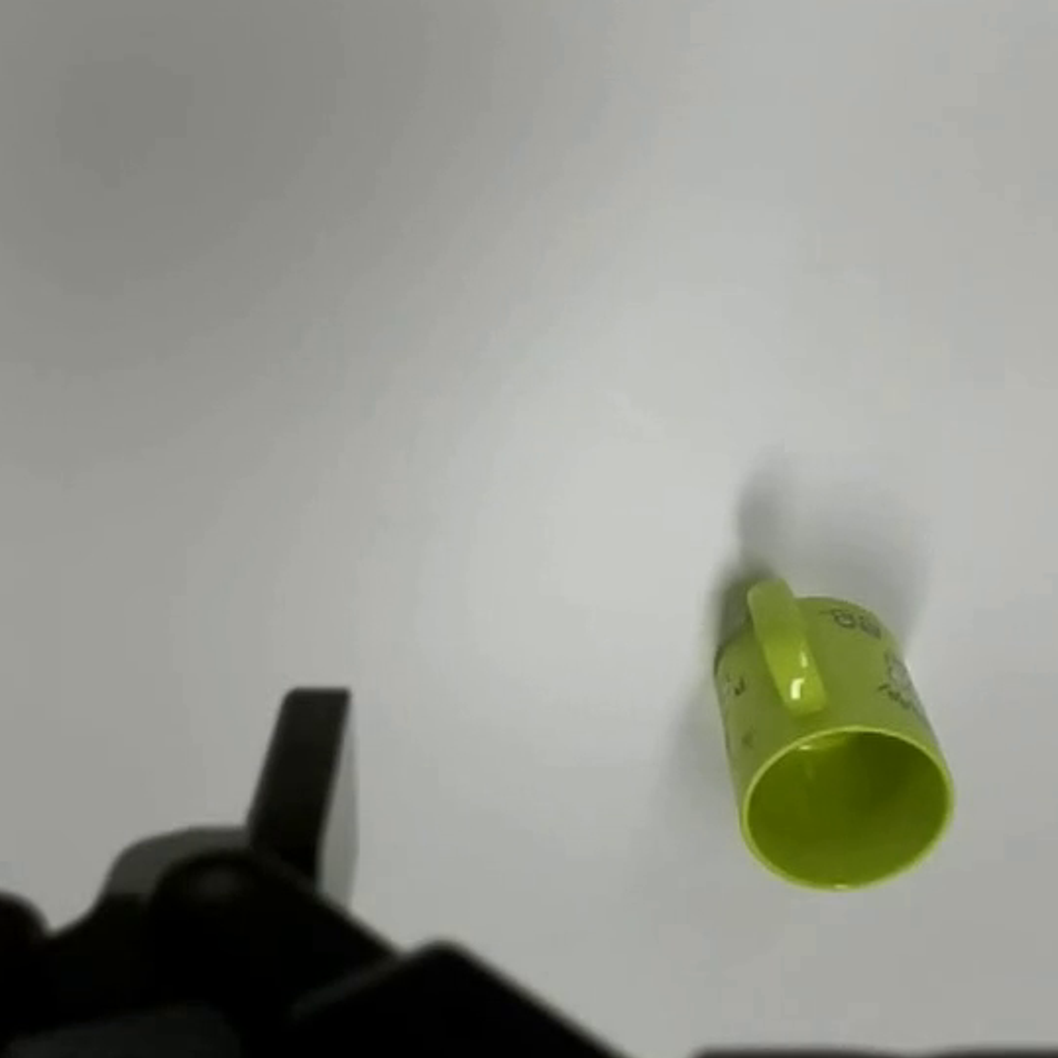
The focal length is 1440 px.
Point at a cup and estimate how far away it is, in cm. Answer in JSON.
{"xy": [840, 775], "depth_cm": 64.3}
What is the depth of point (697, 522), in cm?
62.0
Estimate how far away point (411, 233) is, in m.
0.557
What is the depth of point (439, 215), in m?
0.553
